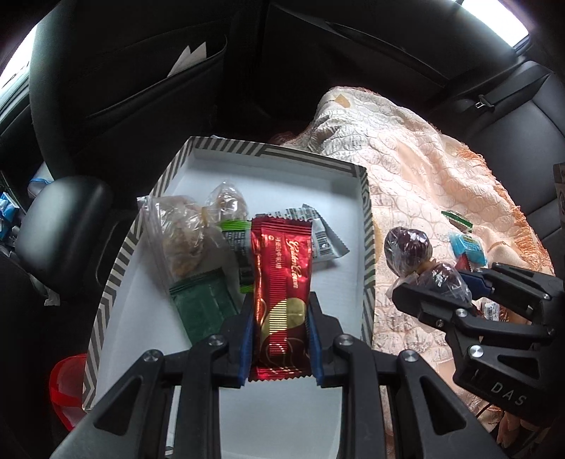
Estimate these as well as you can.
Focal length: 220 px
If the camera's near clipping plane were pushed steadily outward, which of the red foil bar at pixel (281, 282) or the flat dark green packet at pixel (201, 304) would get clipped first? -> the red foil bar
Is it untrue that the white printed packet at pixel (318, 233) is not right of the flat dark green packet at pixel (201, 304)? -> yes
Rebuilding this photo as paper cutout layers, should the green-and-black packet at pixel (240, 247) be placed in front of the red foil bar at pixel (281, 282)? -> no
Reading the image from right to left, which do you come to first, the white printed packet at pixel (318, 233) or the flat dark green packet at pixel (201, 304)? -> the white printed packet
